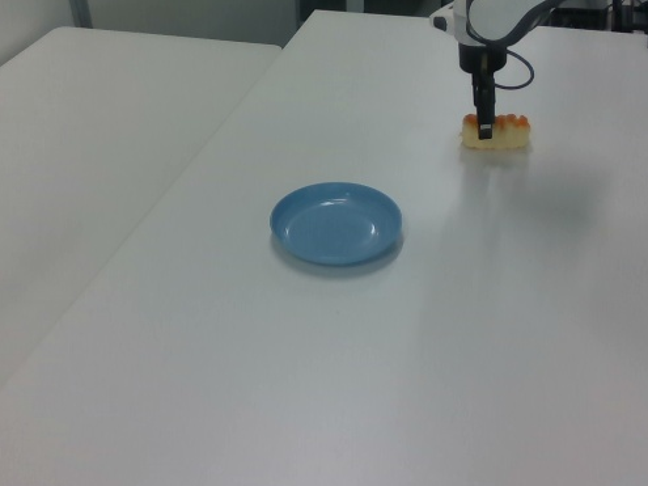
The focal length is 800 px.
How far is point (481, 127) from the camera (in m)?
1.322
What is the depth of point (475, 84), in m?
1.304
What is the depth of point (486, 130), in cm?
131.6
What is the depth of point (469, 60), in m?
1.266
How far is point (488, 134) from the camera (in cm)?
132.0
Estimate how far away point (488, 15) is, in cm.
107.7
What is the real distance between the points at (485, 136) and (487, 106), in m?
0.070
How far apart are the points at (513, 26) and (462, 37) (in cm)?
17.3
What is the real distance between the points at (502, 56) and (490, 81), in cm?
4.2
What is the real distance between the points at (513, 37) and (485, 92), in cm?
17.7
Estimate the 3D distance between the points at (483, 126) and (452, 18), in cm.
18.5
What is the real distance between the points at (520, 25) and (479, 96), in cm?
20.3
